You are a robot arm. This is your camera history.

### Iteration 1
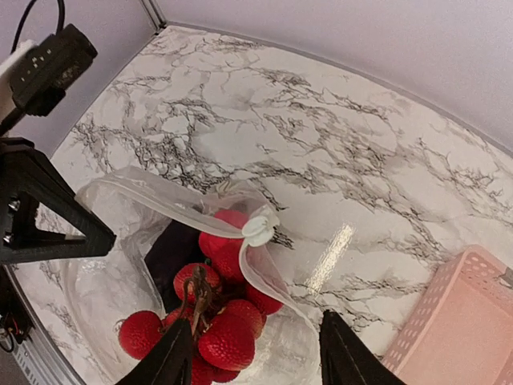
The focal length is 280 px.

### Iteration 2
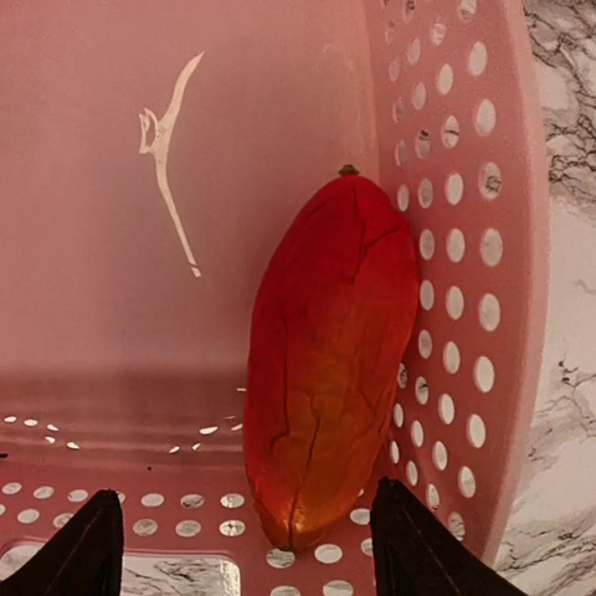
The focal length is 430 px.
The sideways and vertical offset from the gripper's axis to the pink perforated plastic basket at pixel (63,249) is 2.6 inches to the left and 1.4 inches up.
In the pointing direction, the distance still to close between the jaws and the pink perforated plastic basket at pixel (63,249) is 3.3 inches.
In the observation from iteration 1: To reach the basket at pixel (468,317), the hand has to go right.
